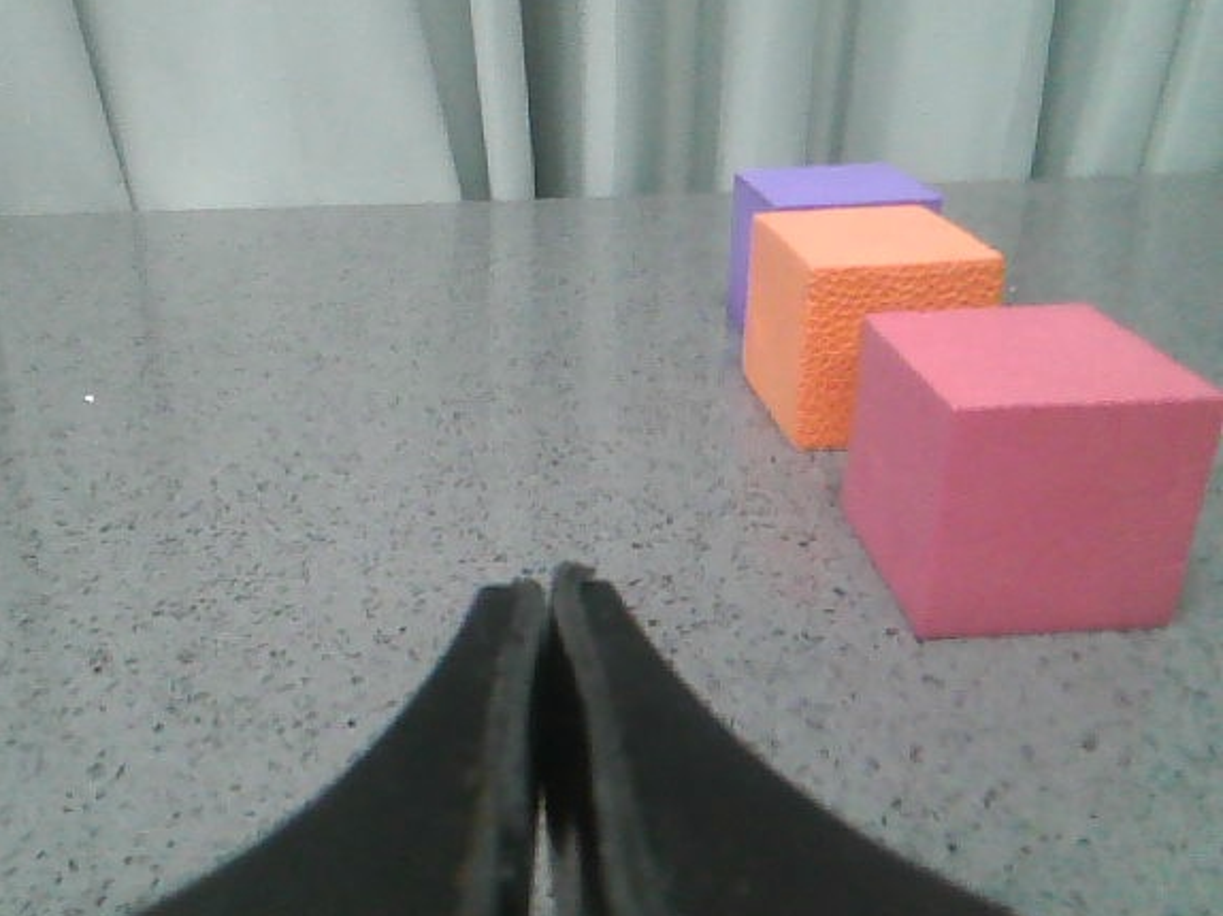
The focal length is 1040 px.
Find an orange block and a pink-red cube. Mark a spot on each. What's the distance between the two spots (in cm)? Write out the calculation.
Orange block: at (832, 265), depth ~ 31.1 cm
Pink-red cube: at (1032, 456), depth ~ 22.6 cm
Gap across the image ~ 5.6 cm
Depth gap = 31.1 - 22.6 = 8.5 cm
Distance = sqrt(gap across the image**2 + depth gap**2) = sqrt(5.6**2 + 8.5**2) = 10.2 cm
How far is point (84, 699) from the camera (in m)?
0.23
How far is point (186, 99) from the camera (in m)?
0.62
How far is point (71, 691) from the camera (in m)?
0.24
